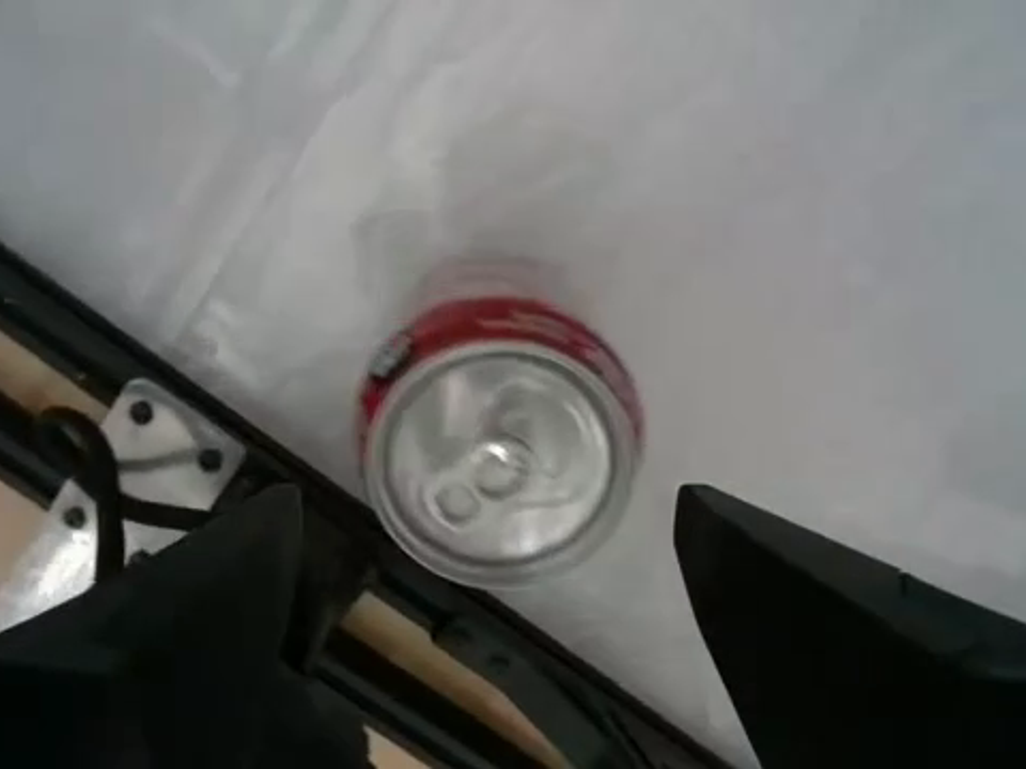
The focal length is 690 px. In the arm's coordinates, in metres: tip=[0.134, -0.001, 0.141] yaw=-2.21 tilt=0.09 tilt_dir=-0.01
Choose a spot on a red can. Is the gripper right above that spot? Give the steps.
Red can: pixel (501, 441)
Spot straight below the gripper: (475, 376)
Offset right in the picture: about 0.009 m
Offset up in the picture: about -0.020 m
Picture right, in the arm's axes = (cos(yaw), sin(yaw)) = (cos(-2.21), sin(-2.21)) = (-0.597, -0.803)
Picture up, in the arm's axes = (-sin(yaw), cos(yaw)) = (0.803, -0.597)
Move = offset right * picture right + offset up * picture up = 0.009 * (-0.597, -0.803) + (-0.020) * (0.803, -0.597) = (-0.021, 0.005) m
New position = tip + move = (0.134, -0.001) + (-0.021, 0.005) = (0.113, 0.004) m
Distance to move = sqrt((-0.021)^2 + 0.005^2) = 0.022 m
Lined up (within 0.02 m)? 0.022 >= 0.02, so no
